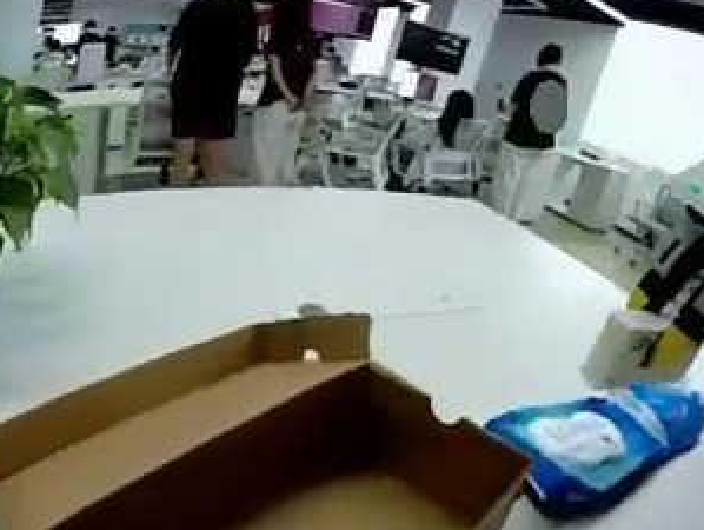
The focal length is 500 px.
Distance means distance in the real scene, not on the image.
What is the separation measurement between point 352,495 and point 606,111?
6003mm

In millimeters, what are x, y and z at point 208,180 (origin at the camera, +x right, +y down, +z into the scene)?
(-880, -533, 2913)

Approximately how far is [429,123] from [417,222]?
2821 millimetres

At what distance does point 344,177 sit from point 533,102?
5.032ft

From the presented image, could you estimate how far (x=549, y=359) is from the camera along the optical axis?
0.611 metres

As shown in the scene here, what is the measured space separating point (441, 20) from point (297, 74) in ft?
14.293

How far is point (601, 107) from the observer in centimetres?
525.5

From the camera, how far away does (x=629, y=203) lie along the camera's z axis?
447.8 cm

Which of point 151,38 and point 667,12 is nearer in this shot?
point 667,12

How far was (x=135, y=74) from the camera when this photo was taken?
4742mm

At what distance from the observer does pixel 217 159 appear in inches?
113.25

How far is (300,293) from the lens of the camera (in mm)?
676

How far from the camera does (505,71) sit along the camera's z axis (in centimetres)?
647.7

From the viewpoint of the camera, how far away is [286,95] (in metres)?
2.815

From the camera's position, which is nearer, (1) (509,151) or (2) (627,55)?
(1) (509,151)

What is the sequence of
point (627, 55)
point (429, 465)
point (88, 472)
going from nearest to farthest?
point (88, 472), point (429, 465), point (627, 55)

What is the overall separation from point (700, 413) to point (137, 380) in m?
0.596

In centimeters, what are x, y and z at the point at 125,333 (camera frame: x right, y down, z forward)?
(-26.5, 6.3, 53.2)

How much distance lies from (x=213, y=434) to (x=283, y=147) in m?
2.810

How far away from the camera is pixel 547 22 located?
592.6cm

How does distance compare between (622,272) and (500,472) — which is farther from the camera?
(622,272)

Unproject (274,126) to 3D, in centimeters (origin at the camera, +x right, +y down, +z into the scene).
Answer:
(-48.8, -83.0, 287.8)

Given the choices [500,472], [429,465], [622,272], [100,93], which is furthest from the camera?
[622,272]
